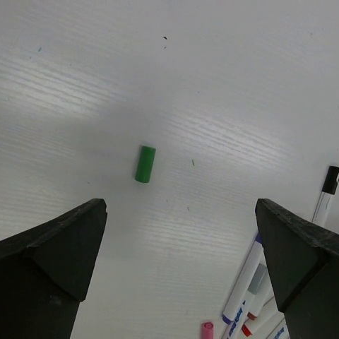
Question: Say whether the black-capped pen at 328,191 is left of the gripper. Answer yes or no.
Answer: no

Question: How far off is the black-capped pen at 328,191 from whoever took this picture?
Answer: approx. 29.6cm

